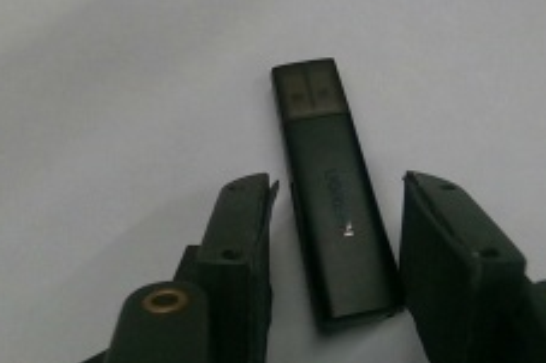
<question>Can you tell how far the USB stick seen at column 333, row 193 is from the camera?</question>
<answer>4.4 in</answer>
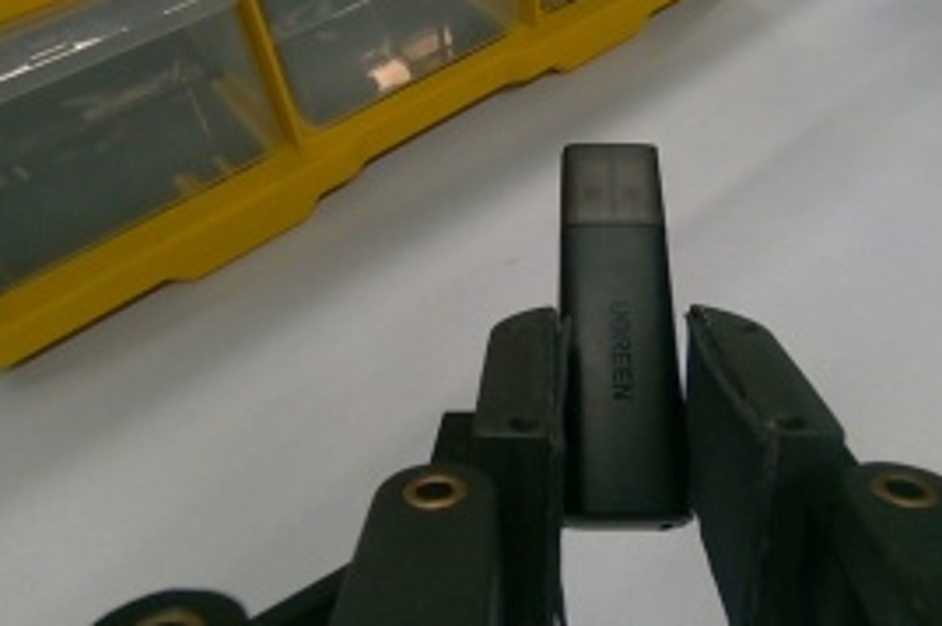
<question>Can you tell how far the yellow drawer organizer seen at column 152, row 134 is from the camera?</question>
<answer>10.0 in</answer>
